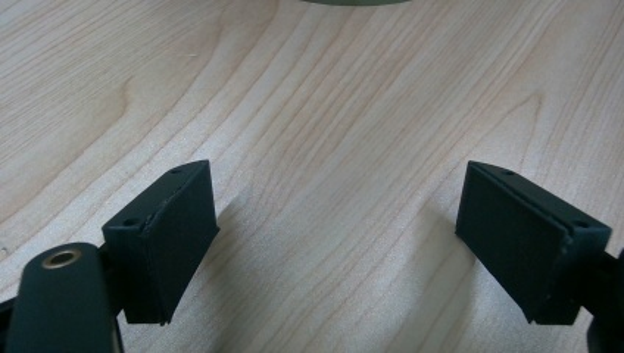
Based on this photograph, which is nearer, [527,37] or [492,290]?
[492,290]

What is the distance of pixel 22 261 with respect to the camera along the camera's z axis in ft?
0.320

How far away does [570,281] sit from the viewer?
0.061m

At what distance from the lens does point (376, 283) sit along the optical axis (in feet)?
0.311

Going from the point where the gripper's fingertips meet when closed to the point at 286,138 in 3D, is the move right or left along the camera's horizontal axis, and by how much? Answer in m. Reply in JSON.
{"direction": "left", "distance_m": 0.019}

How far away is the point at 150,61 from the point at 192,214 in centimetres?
8.9

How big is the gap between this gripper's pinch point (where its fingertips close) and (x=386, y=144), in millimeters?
26

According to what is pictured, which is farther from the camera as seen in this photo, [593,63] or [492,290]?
[593,63]

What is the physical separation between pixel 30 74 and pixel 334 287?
148mm

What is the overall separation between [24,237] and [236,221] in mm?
67

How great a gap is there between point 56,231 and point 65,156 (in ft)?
0.093

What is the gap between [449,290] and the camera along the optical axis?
0.094m

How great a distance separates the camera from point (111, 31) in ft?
0.464

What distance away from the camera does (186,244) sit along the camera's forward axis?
76mm

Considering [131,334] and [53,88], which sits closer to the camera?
[131,334]

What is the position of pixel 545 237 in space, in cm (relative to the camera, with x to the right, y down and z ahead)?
(4.5, 1.2, 6.2)

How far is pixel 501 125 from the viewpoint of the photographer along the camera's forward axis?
0.393 feet

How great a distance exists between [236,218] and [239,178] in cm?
1.4

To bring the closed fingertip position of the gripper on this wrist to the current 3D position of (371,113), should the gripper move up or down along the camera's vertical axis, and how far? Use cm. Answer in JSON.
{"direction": "up", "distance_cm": 3.1}

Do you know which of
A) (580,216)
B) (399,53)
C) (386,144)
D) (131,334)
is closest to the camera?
(580,216)

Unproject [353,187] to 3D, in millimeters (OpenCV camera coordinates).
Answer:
(14, 4, 108)

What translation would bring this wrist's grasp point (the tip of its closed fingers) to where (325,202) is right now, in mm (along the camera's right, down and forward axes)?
(-5, 1, -7)

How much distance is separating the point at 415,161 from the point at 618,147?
0.076 metres

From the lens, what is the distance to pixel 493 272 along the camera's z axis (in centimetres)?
7.7

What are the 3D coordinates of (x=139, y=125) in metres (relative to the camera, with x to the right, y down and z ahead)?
(-0.065, -0.019, 0.119)

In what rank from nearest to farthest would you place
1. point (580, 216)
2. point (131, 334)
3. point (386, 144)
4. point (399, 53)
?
1. point (580, 216)
2. point (131, 334)
3. point (386, 144)
4. point (399, 53)

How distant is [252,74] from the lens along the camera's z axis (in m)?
0.130
